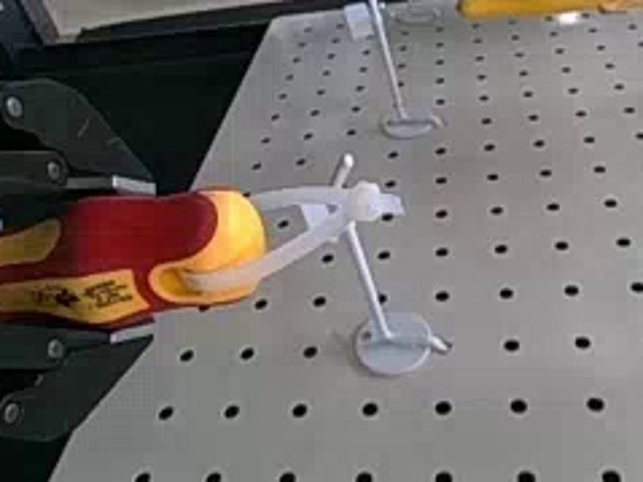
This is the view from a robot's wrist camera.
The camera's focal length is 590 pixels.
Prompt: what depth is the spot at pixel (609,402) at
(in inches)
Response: About 8.2 in from the camera.

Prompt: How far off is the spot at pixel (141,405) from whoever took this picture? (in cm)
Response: About 25.8 cm.

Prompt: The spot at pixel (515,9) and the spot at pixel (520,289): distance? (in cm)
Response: Best guess: 14.0 cm.

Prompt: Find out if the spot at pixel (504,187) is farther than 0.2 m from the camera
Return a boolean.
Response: true

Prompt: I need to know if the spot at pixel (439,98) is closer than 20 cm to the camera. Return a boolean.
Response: false

